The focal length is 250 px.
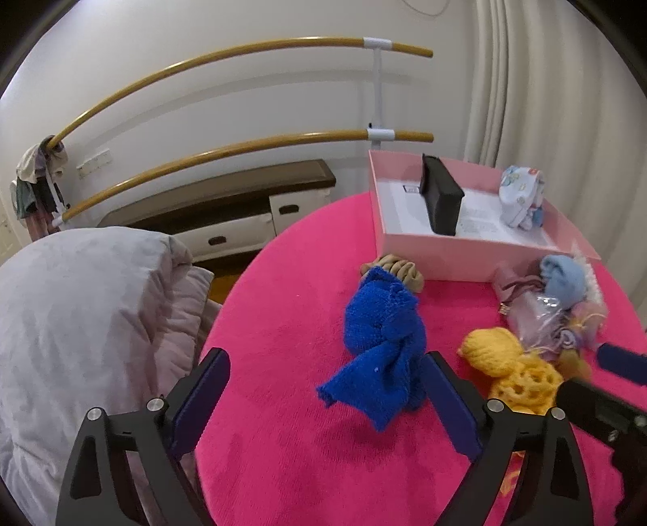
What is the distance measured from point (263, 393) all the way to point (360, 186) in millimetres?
1597

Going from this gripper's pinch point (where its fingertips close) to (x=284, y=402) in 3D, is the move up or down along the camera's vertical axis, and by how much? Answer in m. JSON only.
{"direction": "down", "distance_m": 0.063}

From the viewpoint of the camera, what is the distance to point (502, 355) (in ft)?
0.49

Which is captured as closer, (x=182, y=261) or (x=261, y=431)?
(x=261, y=431)

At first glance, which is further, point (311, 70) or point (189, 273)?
point (311, 70)

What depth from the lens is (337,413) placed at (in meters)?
0.19

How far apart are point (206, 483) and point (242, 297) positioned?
19.9 centimetres

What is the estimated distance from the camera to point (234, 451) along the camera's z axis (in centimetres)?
16.1

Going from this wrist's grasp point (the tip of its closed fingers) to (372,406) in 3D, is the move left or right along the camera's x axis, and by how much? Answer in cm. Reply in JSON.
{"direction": "right", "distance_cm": 3.0}

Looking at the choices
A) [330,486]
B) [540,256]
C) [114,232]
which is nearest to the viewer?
[330,486]

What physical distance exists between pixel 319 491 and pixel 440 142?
1.88 metres

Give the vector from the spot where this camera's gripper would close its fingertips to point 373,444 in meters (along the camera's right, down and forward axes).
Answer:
(0.035, 0.088, 0.036)

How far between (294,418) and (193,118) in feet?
4.99

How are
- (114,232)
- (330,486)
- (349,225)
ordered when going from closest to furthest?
(330,486), (349,225), (114,232)

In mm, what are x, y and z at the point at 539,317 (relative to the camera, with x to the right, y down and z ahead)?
(201, 33, 182)

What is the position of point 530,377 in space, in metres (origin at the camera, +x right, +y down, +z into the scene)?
(0.143, 0.066, 0.130)

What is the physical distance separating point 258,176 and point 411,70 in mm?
1127

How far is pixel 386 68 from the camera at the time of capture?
1063 millimetres

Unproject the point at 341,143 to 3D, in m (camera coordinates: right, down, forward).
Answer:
(0.078, -0.829, 1.367)

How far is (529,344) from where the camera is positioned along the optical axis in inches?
7.03

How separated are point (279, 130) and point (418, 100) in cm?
87.5

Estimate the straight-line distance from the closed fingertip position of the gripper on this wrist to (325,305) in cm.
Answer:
13.7

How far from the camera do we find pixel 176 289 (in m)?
0.50

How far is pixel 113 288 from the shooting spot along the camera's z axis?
0.35 m

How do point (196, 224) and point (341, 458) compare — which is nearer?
point (341, 458)

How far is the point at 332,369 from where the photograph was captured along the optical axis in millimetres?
216

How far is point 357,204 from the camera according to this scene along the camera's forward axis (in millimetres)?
413
